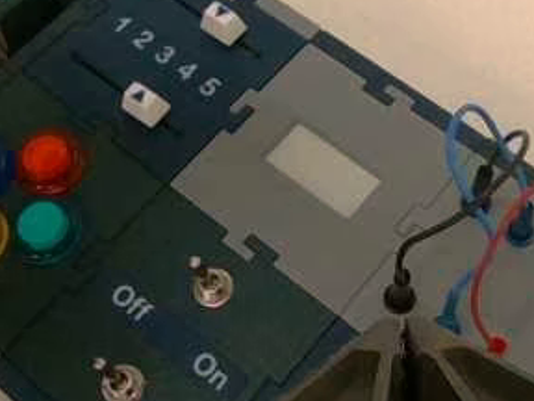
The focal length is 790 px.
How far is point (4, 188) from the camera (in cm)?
35.3
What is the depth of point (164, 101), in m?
0.360
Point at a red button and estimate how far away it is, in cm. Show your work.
Pixel: (49, 155)
Edges: (17, 162), (82, 162)
Span in pixels = 82 - 17 = 65 px
True span: about 2.8 cm
Distance from the camera = focal length * true span / span in pixels = 790 * 2.8 / 65 = 34.0 cm
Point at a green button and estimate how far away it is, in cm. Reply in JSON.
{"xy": [43, 227], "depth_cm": 33.5}
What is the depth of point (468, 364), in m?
0.113
